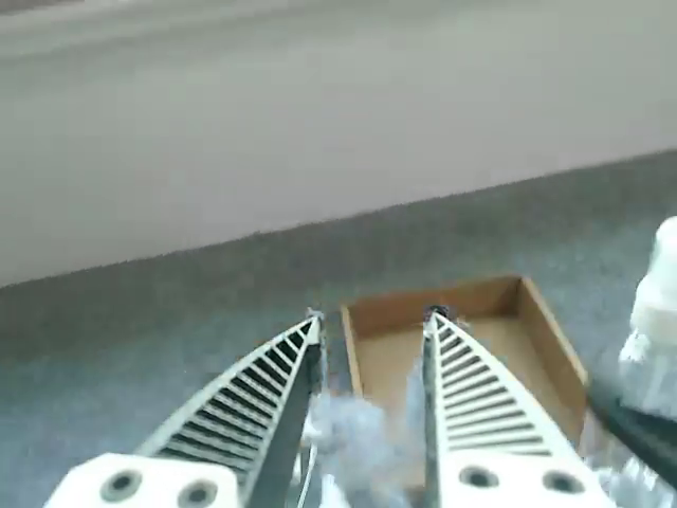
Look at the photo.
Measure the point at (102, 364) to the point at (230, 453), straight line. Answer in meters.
0.400 meters
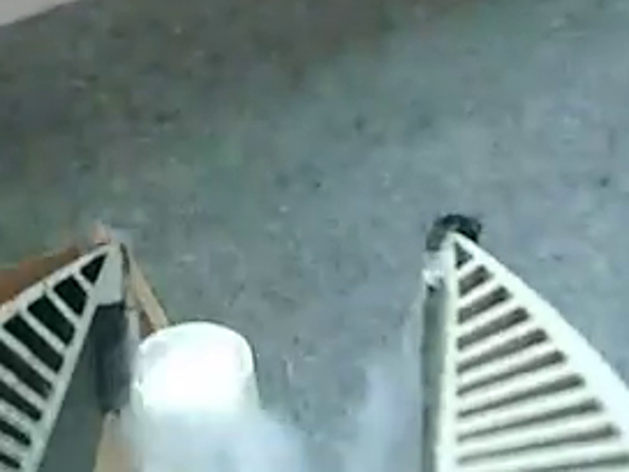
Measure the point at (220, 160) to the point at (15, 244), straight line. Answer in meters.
0.098 meters
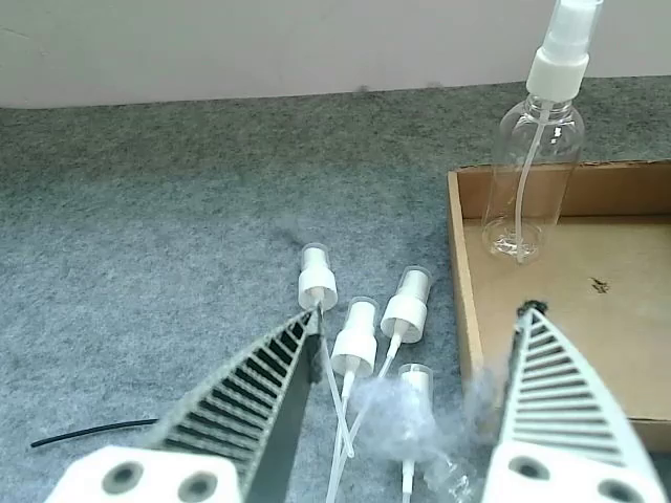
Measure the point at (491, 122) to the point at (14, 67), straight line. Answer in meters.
0.439 meters
